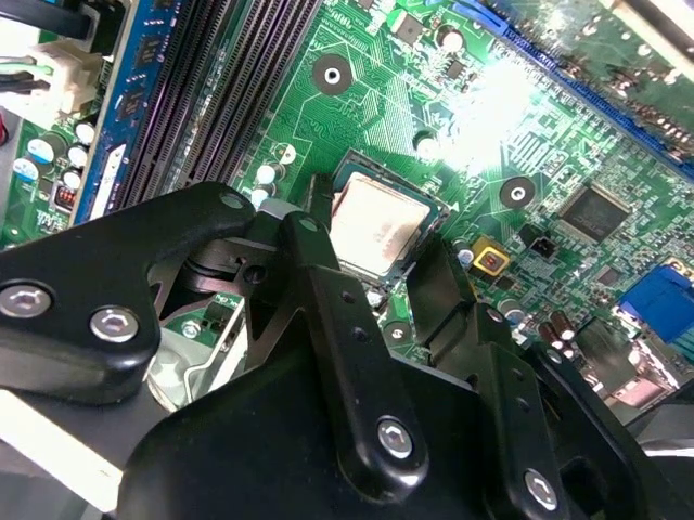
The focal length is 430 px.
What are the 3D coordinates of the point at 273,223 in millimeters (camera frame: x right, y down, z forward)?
(-19, -9, 113)

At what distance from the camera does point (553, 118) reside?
0.451 feet

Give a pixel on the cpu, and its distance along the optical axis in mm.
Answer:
(374, 226), 149 mm

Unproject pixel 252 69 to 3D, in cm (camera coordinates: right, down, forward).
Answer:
(-2.8, -5.6, 12.9)

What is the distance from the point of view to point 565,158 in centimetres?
14.4

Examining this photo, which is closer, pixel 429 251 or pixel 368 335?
pixel 368 335

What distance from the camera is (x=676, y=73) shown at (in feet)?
0.214

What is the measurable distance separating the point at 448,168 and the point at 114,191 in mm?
111

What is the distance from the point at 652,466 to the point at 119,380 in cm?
10.8

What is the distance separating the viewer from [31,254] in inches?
2.65

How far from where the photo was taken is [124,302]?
6.8 cm

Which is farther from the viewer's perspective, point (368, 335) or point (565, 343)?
point (565, 343)

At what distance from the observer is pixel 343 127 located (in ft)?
0.459

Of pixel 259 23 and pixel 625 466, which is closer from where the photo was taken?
pixel 625 466

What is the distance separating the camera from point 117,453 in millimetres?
59

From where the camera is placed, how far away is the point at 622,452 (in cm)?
9.3

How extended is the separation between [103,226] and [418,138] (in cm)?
9.8

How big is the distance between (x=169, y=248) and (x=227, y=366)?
0.087 meters
